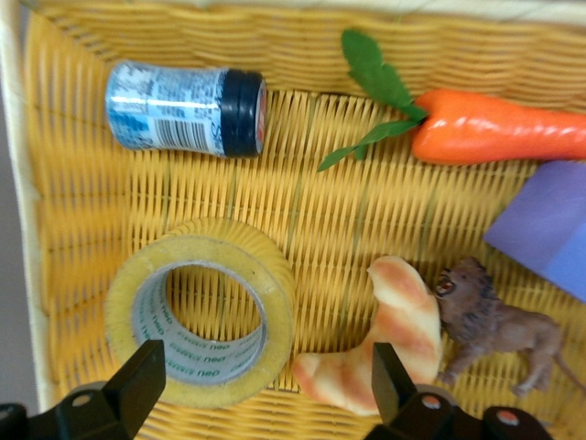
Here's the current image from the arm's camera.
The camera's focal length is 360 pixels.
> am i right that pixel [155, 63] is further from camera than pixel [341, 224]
No.
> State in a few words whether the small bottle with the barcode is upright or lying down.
Lying on its side
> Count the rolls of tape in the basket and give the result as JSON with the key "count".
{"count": 1}
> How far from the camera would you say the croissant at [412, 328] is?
21.8 cm from the camera.
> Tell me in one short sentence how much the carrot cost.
I can't tell the carrot's price from the photo.
